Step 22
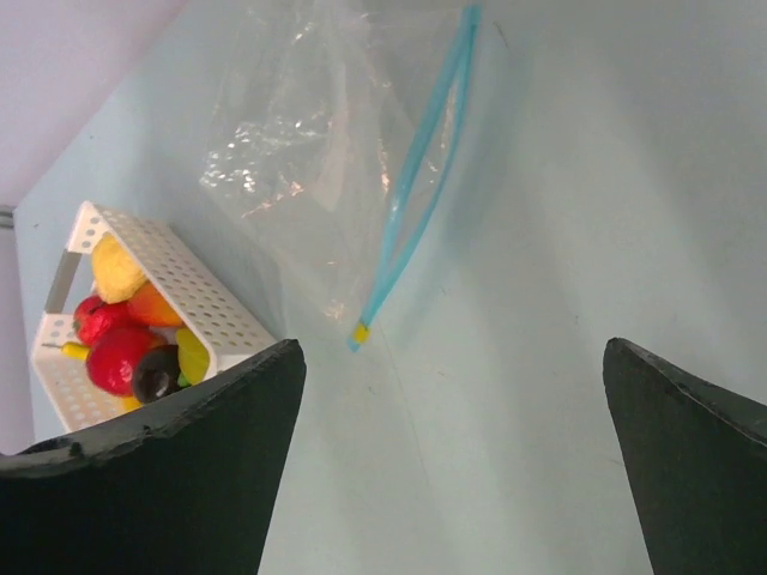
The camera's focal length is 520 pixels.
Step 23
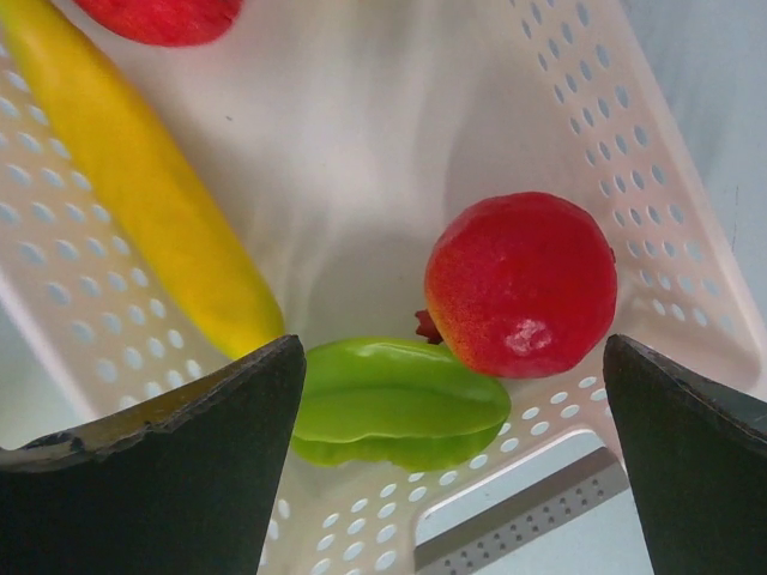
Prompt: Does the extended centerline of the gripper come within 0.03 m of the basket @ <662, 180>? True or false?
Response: false

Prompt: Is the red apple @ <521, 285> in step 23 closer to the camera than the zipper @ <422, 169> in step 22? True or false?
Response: true

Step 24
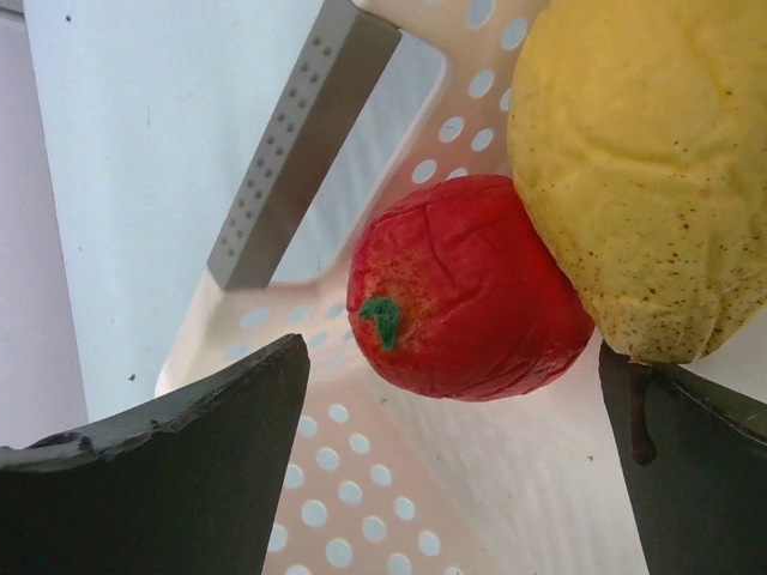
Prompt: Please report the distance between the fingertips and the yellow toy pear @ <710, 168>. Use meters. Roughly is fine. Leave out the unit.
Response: 0.09

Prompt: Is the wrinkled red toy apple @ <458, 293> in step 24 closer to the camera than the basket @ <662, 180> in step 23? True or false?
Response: true

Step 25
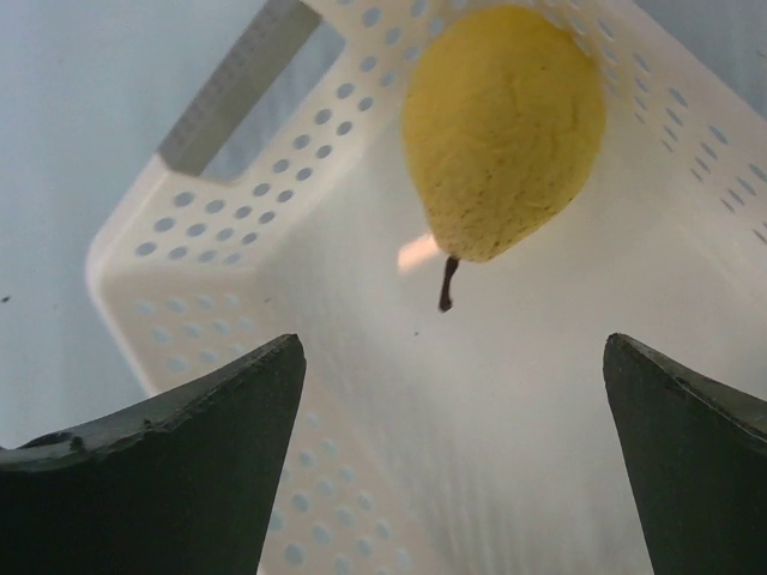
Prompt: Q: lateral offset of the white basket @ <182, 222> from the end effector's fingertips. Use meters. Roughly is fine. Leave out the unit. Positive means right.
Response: -0.11

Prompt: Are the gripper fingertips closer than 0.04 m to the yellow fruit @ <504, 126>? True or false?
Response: false

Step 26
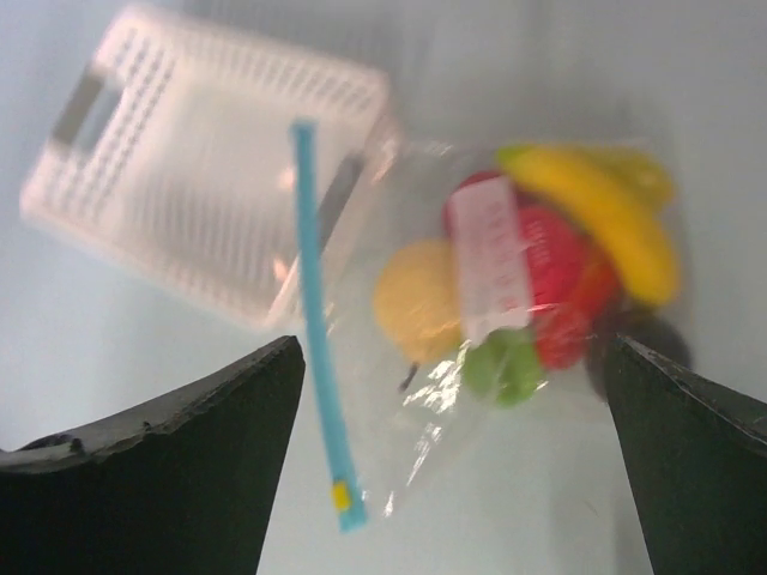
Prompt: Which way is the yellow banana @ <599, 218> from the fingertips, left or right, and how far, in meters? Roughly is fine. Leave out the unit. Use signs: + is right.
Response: 0.09

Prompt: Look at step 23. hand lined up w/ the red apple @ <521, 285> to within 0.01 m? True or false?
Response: false

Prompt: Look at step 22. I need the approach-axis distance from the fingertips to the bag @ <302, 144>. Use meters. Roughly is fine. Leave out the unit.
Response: 0.32

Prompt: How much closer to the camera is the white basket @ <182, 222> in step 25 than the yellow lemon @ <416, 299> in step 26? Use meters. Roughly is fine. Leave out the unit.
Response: 0.11

